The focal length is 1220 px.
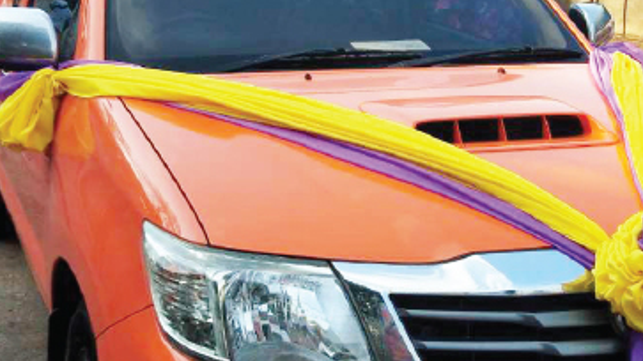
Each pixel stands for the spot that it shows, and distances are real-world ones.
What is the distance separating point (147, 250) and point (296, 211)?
1.05ft

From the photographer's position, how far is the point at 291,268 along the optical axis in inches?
92.4

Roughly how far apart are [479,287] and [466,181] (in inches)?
13.3

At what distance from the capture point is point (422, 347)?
2.29 meters

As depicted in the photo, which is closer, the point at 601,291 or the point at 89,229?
the point at 601,291

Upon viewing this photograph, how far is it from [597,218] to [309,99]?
2.64ft

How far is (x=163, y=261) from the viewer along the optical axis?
8.03 ft

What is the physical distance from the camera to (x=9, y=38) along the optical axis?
136 inches

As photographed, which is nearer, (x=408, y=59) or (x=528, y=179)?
(x=528, y=179)

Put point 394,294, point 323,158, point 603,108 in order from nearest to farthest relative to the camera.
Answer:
point 394,294 → point 323,158 → point 603,108

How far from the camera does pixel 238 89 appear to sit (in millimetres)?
3020

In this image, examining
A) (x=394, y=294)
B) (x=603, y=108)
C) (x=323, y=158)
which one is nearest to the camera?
(x=394, y=294)

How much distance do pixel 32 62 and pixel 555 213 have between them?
1738 mm

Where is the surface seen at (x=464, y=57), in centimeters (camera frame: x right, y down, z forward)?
(43, -37, 366)

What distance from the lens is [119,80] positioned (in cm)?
316

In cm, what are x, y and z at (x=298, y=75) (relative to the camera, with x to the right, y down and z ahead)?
(-6, -29, 339)

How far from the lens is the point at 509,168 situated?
2710 millimetres

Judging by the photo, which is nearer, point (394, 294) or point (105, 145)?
point (394, 294)

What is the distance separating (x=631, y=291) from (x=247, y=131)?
1.00 meters

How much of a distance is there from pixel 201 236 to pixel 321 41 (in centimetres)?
132

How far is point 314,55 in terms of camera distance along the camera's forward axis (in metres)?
3.52

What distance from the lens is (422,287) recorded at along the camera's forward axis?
2.31 metres

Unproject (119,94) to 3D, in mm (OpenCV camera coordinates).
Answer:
(-512, -217, 3106)
